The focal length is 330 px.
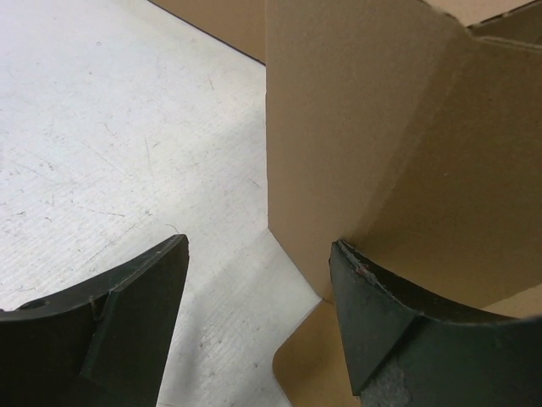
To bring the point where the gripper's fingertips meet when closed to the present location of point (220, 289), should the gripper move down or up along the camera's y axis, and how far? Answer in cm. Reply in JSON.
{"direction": "down", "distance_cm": 3.5}

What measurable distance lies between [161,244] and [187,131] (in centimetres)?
15.7

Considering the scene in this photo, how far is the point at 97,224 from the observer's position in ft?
0.724

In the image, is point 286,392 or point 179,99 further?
point 179,99

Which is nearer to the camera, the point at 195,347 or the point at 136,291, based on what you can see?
the point at 136,291

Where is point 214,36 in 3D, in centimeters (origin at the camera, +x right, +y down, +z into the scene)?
(-5.3, -16.5, 32.1)

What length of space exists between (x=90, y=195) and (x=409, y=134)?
217 mm

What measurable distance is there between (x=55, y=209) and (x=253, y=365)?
16.5cm

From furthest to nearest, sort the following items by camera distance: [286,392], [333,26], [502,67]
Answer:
1. [286,392]
2. [333,26]
3. [502,67]

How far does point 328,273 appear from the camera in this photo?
0.181 metres

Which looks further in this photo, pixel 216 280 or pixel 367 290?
pixel 216 280

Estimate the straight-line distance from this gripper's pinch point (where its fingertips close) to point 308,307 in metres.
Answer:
0.085

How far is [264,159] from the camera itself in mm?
265

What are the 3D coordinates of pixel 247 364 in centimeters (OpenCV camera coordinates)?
(-1.3, 9.1, 19.3)

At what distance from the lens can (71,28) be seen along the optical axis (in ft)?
1.001

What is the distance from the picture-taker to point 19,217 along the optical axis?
0.707 ft

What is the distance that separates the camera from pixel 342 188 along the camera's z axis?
0.124 m

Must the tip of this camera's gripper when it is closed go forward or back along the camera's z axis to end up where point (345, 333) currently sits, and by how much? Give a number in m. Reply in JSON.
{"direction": "back", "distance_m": 0.031}

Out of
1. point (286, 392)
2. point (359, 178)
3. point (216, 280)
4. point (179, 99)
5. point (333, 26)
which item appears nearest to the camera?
point (333, 26)

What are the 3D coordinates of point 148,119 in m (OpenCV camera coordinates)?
(-0.097, -0.070, 0.267)

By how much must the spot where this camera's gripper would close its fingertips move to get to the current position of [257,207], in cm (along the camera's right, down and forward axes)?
(-0.4, -1.7, 9.4)

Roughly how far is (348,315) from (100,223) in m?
0.178

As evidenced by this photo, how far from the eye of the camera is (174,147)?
25.9 centimetres

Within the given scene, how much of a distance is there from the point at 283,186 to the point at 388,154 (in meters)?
0.084

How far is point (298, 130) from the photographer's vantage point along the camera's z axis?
0.131 meters

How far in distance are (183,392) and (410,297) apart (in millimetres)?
152

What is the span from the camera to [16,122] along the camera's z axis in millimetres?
249
